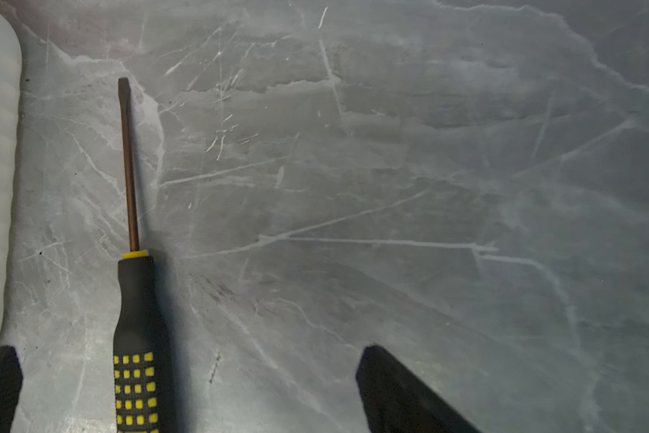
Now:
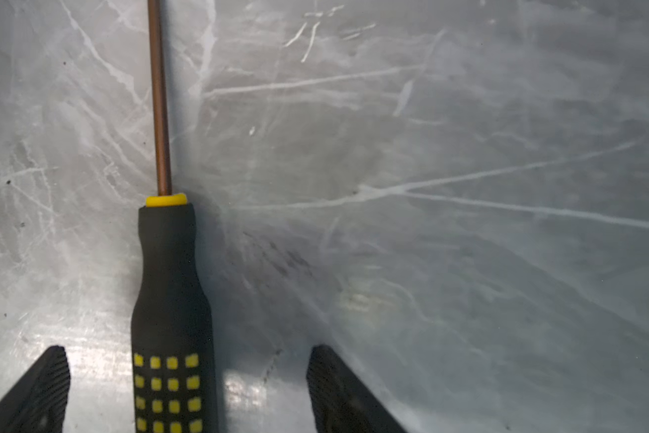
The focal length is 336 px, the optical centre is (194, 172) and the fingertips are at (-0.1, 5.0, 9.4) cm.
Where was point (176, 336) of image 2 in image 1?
[138, 340]
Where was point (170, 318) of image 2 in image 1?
[134, 328]
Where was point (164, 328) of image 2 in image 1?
[130, 335]
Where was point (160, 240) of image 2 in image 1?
[130, 280]
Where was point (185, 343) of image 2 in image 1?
[144, 344]
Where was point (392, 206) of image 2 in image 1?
[281, 247]
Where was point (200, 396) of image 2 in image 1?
[155, 381]
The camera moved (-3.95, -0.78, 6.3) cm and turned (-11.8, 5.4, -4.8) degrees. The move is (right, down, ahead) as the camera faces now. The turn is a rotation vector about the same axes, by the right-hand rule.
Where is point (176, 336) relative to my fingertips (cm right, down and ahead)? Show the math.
Same point in image 1: (138, 340)
Lens distortion: small
Without the rotation = (138, 340) rotated by (11.8, -5.4, 4.8) degrees = (100, 257)
Parallax in y = 257 - 336 = -79 px
Pixels from centre = 257 - 172 = 85 px
Depth = (focal length · move down - pixels from centre · move ahead) / parallax = (336 · (-0.78) - 85 · 6.3) / (-79) = (-262.08 - 535.5) / (-79) = -797.58 / (-79) = 10.1 cm
Right of the camera ≈ -0.5 cm
Down from the camera ≈ 4.6 cm
Offset = (right, down, depth) - fingertips = (-0.5, 4.6, 10.1) - (-0.1, 5.0, 9.4) = (-0.4, -0.4, 0.7) cm
Would the fingertips close on that exact spot? maybe
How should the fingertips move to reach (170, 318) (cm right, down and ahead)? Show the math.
Same point in image 1: (134, 328)
Lens distortion: small
Without the rotation = (134, 328) rotated by (11.8, -5.4, 4.8) degrees = (96, 246)
Parallax in x = 96 - 170 = -74 px
Pixels from centre = 96 - 194 = -98 px
Depth = (focal length · move right - pixels from centre · move ahead) / parallax = (336 · (-3.95) - (-98) · 6.3) / (-74) = (-1327.2 - (-617.4)) / (-74) = -709.8 / (-74) = 9.6 cm
Right of the camera ≈ -0.7 cm
Down from the camera ≈ 3.9 cm
Offset = (right, down, depth) - fingertips = (-0.7, 3.9, 9.6) - (-0.1, 5.0, 9.4) = (-0.6, -1.1, 0.2) cm
Would the fingertips close on that exact spot? maybe
